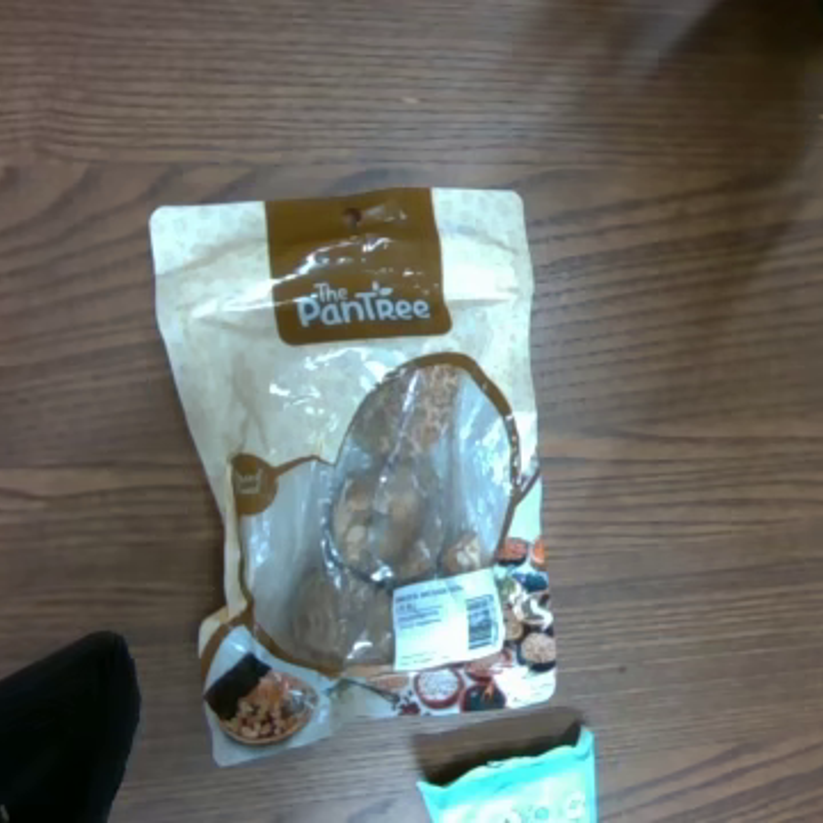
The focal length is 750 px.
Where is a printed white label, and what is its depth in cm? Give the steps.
Location: (449, 609)
Endpoints: (394, 631), (500, 610)
Size in the image = √((500 - 394)² + (631 - 610)²) = 108 px
Physical size ≈ 4.6 cm
Depth = focal length · physical size / size in the image = 750 · 4.6 / 108 = 31.9 cm
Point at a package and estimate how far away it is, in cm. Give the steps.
Location: (346, 300)
Endpoints: (337, 200), (380, 714)
Size in the image = √((380 - 337)² + (714 - 200)²) = 516 px
Physical size ≈ 21.6 cm
Depth = focal length · physical size / size in the image = 750 · 21.6 / 516 = 31.4 cm
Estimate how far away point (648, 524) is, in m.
0.36
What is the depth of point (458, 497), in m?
0.32
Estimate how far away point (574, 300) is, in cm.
34.5
